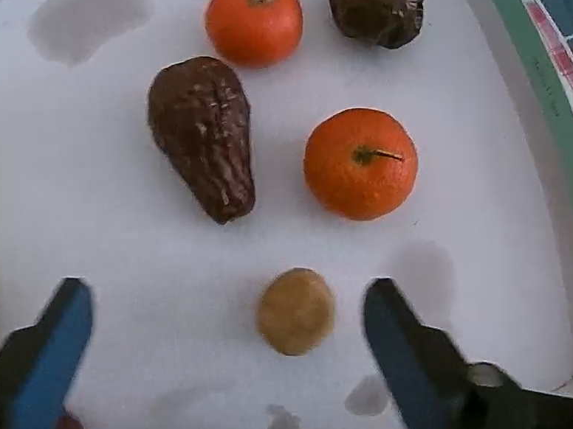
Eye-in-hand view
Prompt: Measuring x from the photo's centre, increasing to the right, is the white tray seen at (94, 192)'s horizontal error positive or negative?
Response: negative

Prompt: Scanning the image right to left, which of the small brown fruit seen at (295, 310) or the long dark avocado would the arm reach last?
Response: the long dark avocado

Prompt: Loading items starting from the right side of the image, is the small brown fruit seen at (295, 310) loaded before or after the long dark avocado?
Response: before

